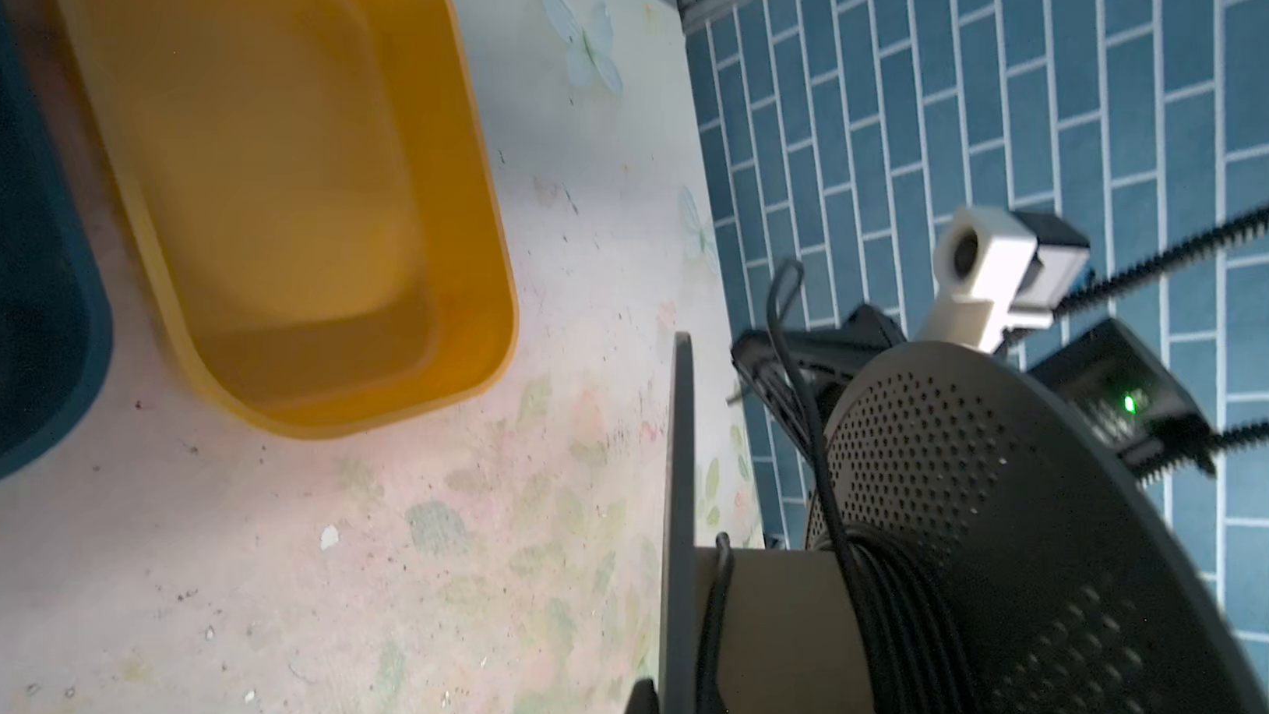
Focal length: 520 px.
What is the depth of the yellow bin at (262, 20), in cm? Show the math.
Actual size ≈ 17.5 cm
Opposite edges: (117, 184), (466, 74)
Size in pixels = √((466 - 117)² + (184 - 74)²) = 366 px
Depth = focal length × actual size / size in pixels = 520 × 17.5 / 366 = 24.9 cm
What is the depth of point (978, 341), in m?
0.23
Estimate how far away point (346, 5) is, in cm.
30.3
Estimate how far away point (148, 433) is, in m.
0.23
